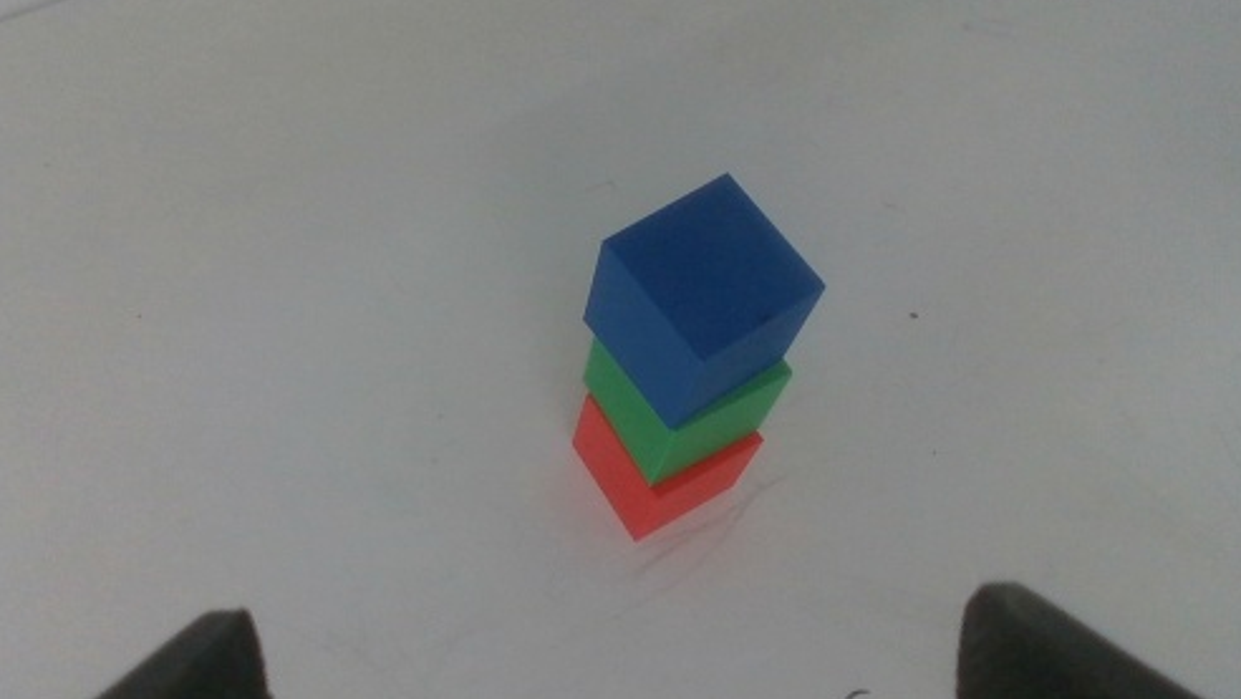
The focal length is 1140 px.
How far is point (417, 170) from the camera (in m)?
0.558
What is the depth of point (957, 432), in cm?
50.5
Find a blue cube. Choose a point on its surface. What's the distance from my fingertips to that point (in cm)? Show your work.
Where the fingertips would meet: pixel (622, 694), depth ~ 11.9 cm
Blue cube: pixel (704, 286), depth ~ 34.2 cm
Ahead = object depth - fingertip depth = 34.2 - 11.9 = 22.3 cm
Right of the fingertips ~ 3.2 cm
Down from the fingertips ~ -6.4 cm
Total distance = sqrt(ahead**2 + right**2 + down**2) = sqrt(22.3**2 + 3.2**2 + (-6.4)**2) = 23.4 cm
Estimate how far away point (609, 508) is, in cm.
47.5
